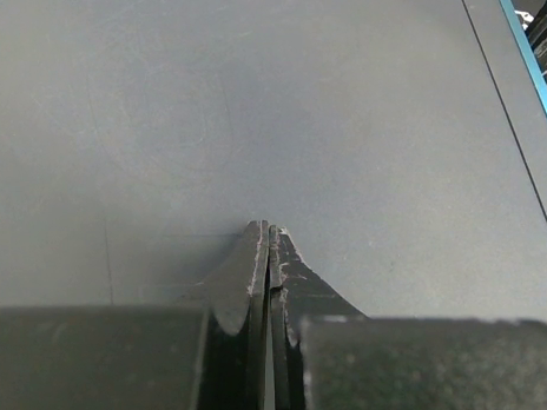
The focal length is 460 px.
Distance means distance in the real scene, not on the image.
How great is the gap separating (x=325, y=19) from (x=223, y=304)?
0.444 feet

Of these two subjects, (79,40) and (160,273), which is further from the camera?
(79,40)

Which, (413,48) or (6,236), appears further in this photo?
(413,48)

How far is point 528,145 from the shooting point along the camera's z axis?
0.553 ft

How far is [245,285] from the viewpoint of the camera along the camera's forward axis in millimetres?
95

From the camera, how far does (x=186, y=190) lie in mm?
159

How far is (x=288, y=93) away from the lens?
170 millimetres

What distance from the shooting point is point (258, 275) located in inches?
4.04

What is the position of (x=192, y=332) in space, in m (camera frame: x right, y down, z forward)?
(-0.006, 0.009, 0.034)

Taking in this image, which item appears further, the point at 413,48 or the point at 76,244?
the point at 413,48

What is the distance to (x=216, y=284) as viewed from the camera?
0.312 ft

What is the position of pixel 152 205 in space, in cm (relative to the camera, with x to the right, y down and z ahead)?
(-4.1, 0.0, 15.7)

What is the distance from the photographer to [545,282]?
15.5cm

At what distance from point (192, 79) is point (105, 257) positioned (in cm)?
7.1

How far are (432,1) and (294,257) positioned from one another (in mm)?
133

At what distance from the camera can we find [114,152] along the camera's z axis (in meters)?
0.162

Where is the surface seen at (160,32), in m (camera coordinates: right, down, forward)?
(-0.044, -0.067, 0.175)

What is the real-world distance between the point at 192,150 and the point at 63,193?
0.046 metres

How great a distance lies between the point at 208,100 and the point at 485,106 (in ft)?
0.344

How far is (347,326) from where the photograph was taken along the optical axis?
1.36 inches

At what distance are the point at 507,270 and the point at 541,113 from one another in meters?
0.064
